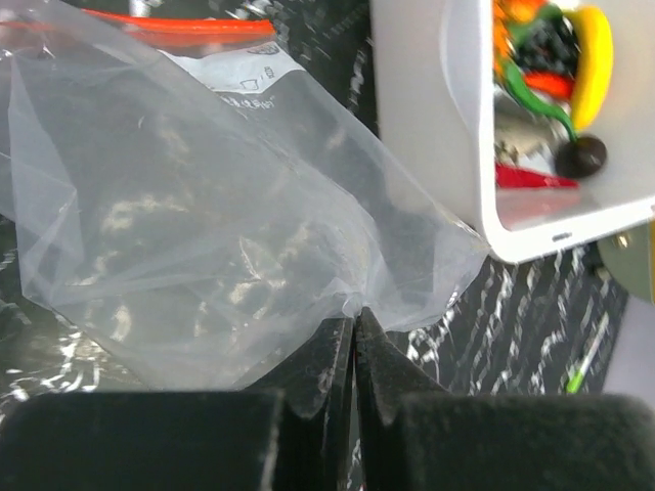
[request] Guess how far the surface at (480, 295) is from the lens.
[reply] 54.1 cm
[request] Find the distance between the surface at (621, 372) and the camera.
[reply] 79.7 cm
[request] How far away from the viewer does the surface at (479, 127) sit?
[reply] 29.3 cm
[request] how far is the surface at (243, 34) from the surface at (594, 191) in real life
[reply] 47.0 cm
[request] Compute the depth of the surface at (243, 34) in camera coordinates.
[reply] 33.9 cm
